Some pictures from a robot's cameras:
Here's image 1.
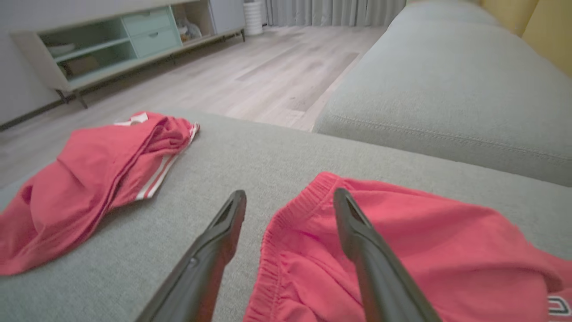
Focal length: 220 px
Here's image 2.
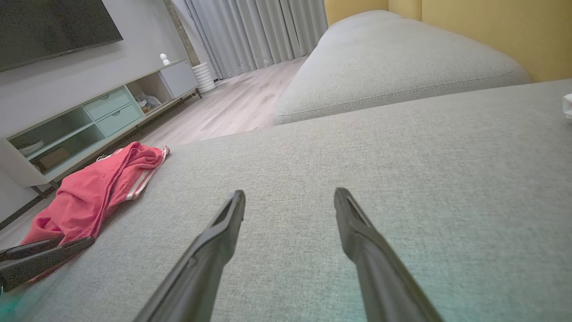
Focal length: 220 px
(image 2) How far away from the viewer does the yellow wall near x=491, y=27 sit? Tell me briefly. Roughly 1.8 feet.
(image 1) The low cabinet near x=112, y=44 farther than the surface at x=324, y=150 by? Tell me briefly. Around 4.2 feet, I think.
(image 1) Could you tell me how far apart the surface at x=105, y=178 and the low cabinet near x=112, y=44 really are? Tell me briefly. Close to 6.7 feet.
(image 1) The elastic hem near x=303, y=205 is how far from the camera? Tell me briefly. Around 0.6 feet.
